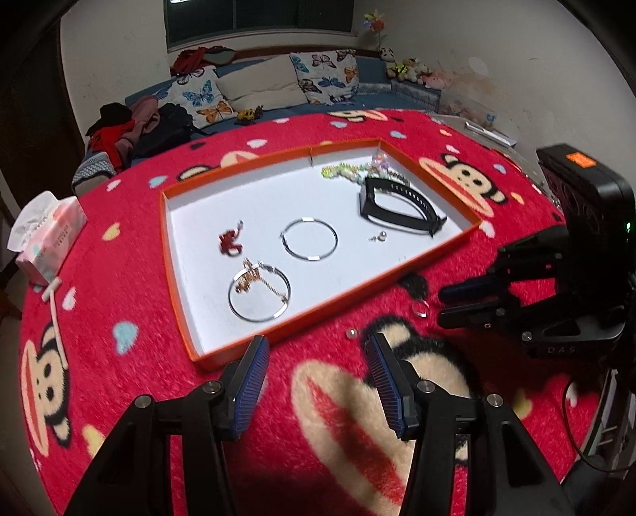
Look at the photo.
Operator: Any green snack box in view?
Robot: no
Operator: The point at x=156, y=251 or the point at x=312, y=458: which one is farther away from the camera?
Robot: The point at x=156, y=251, I'd say.
